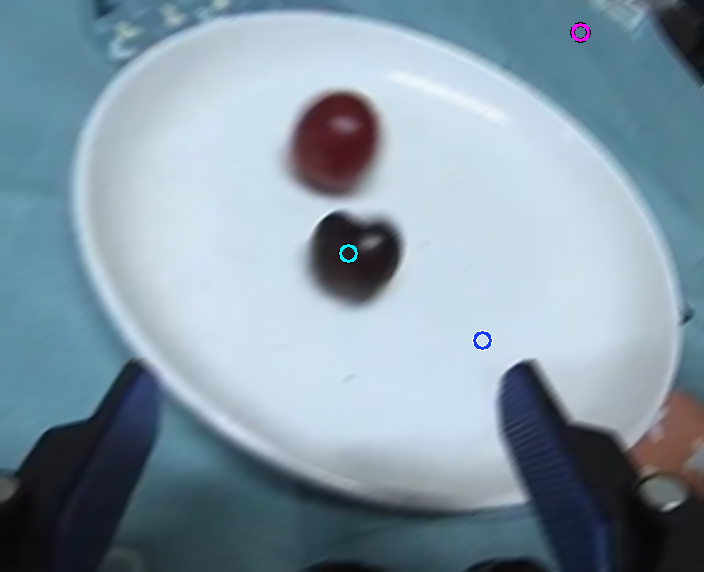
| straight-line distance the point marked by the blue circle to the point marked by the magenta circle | 34 centimetres |
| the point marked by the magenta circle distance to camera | 45 centimetres |
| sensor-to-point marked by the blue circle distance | 24 centimetres |
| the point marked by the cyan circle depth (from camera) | 22 centimetres |
